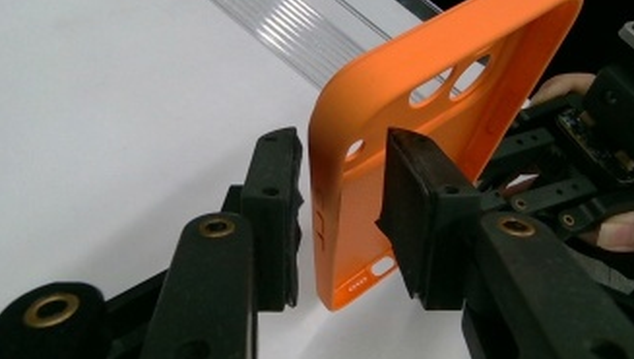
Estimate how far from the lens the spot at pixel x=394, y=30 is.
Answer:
around 461 millimetres
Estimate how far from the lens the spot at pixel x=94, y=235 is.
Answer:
around 205 millimetres
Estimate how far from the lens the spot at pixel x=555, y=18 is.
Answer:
around 130 millimetres
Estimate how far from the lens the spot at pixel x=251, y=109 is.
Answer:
around 299 millimetres
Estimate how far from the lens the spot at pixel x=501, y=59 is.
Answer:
around 156 millimetres
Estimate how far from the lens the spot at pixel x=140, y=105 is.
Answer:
around 261 millimetres
